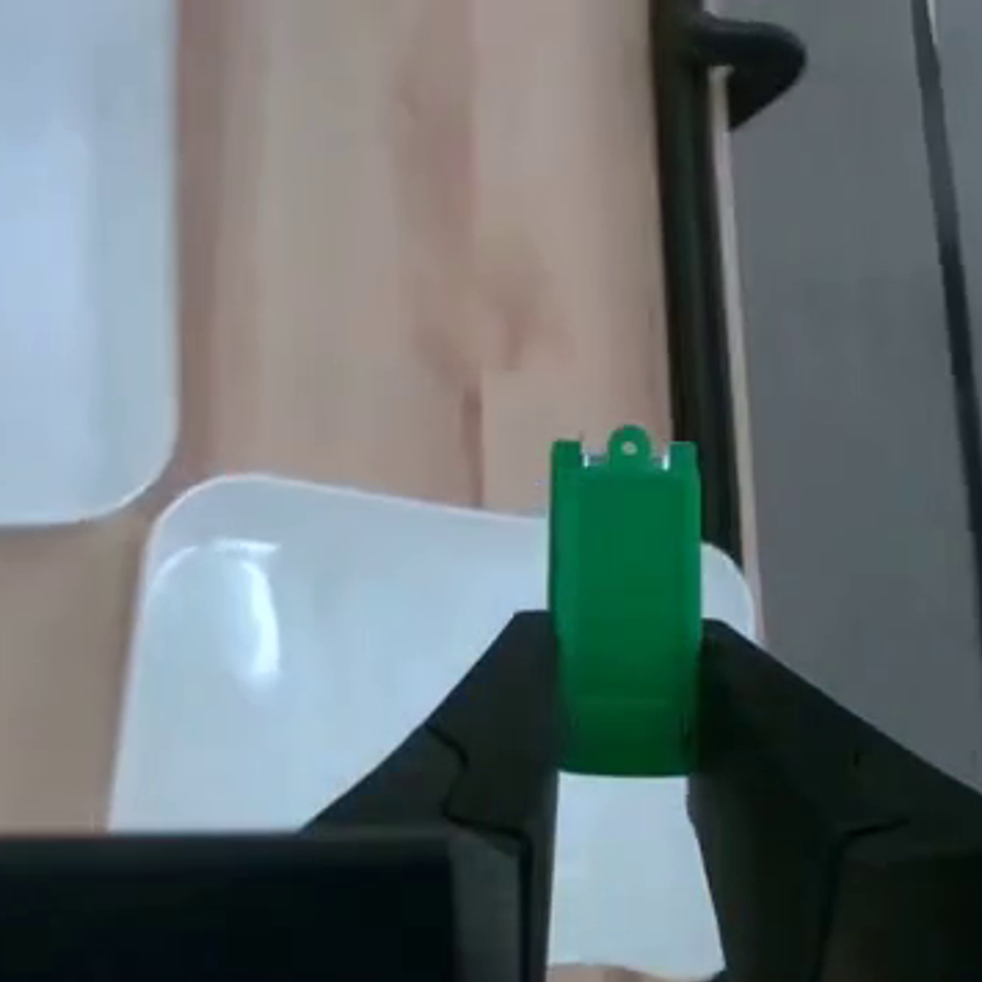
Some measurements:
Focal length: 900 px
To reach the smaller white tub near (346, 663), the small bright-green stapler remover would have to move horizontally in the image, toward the left.
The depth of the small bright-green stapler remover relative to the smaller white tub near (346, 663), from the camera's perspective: closer.
